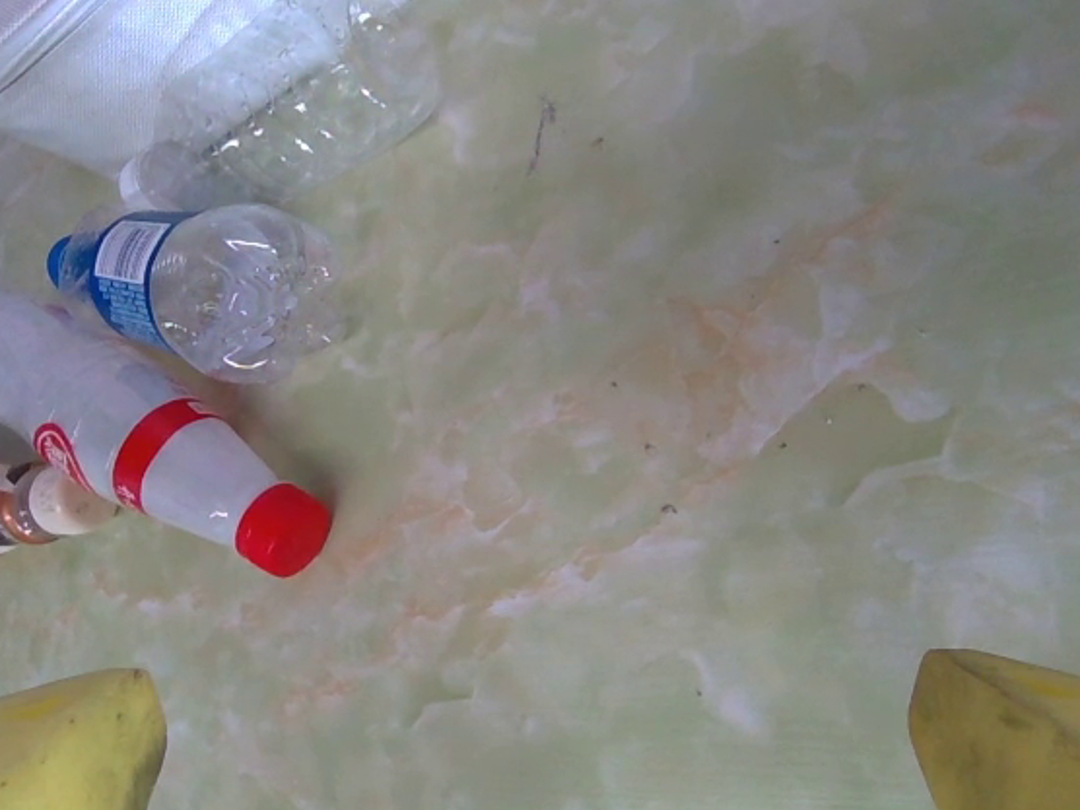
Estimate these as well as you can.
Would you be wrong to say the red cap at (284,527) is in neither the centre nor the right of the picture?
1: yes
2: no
2
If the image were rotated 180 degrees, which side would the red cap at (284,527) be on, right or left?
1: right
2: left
1
